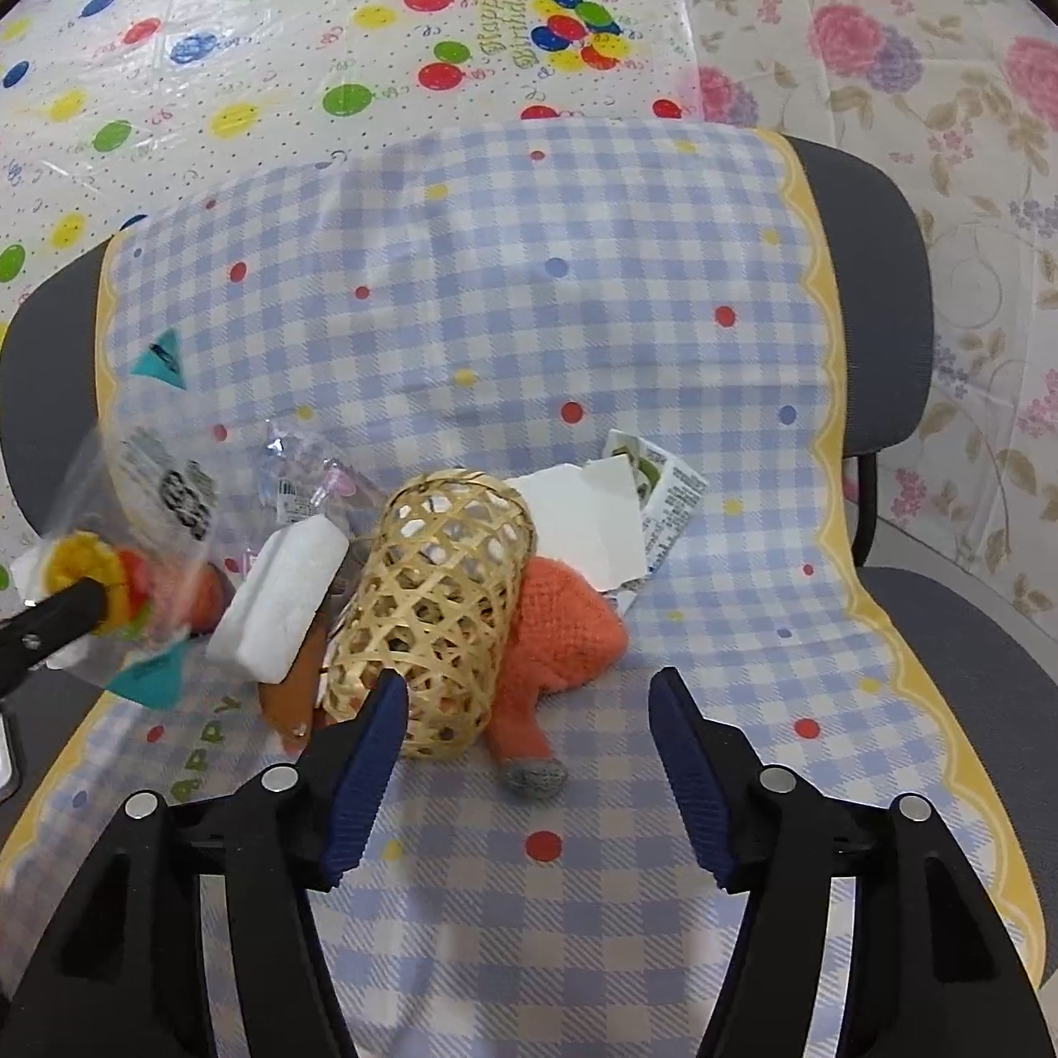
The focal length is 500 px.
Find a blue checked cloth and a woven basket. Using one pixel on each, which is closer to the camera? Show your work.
Blue checked cloth: at (535, 266), depth ≈ 28.5 cm
Woven basket: at (431, 608), depth ≈ 20.5 cm
Comparison: 20.5 < 28.5
Closer to the camera: woven basket
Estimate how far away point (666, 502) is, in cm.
27.9
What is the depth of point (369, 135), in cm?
37.0
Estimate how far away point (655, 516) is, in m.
0.280
